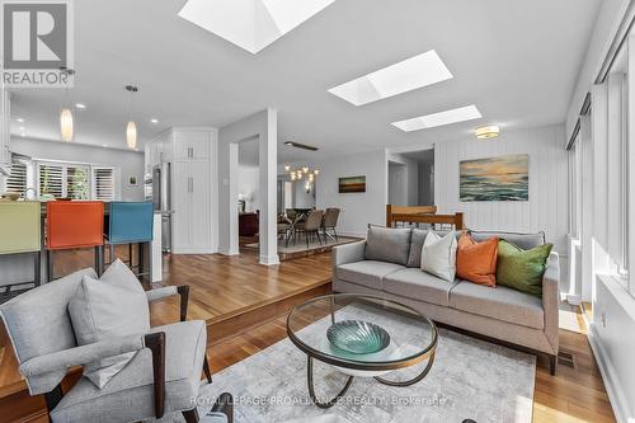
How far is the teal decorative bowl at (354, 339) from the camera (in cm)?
158.3
